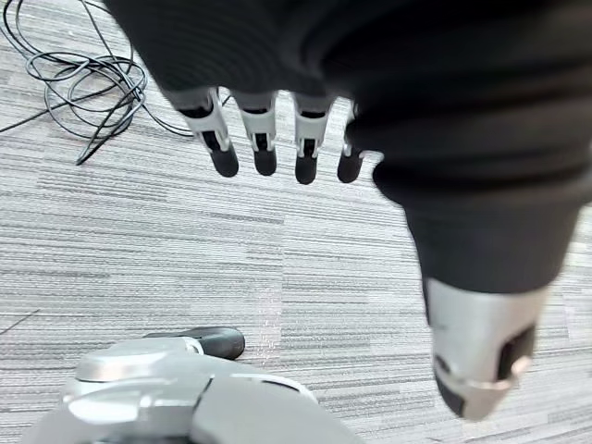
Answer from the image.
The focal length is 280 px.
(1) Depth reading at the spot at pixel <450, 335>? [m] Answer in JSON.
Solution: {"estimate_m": 0.085}
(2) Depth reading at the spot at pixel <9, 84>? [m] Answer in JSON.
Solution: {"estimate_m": 0.483}
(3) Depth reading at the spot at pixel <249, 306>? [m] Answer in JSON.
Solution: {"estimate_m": 0.572}
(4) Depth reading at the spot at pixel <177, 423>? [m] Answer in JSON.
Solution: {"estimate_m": 0.133}
